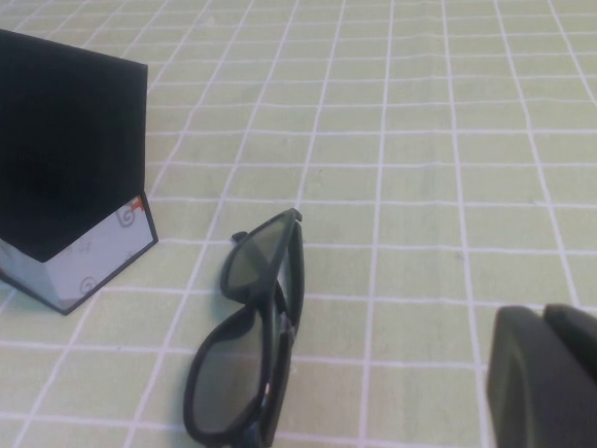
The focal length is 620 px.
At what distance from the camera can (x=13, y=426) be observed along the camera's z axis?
285 millimetres

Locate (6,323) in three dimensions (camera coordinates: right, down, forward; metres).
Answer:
(-0.156, 0.054, 0.337)

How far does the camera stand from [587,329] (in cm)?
10.3

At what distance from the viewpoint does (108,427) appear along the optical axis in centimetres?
28.0

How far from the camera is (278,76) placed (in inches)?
21.65

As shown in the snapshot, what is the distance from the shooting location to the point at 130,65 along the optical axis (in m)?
0.326

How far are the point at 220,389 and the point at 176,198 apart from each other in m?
0.163

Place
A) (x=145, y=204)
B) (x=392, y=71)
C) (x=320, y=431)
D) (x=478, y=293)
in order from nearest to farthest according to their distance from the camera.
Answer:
(x=320, y=431) < (x=478, y=293) < (x=145, y=204) < (x=392, y=71)

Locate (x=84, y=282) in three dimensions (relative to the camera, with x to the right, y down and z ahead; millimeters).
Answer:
(-116, 32, 342)

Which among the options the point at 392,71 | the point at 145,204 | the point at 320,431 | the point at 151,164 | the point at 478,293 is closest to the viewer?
the point at 320,431

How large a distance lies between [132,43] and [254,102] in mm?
192

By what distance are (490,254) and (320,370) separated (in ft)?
0.403

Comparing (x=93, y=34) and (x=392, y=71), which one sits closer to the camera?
(x=392, y=71)

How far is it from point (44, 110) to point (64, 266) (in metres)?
0.095

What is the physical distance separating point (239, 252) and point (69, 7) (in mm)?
510

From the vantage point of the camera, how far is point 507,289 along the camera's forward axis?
1.074 ft

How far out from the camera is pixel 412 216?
1.253 feet

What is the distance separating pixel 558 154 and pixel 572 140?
0.074 ft

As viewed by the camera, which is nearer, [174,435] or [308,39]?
[174,435]

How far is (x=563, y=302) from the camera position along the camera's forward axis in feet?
1.043

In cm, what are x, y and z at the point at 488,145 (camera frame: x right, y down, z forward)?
(13.2, -5.4, 43.7)

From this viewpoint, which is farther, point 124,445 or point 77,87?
point 77,87

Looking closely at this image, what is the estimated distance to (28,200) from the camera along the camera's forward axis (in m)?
0.355
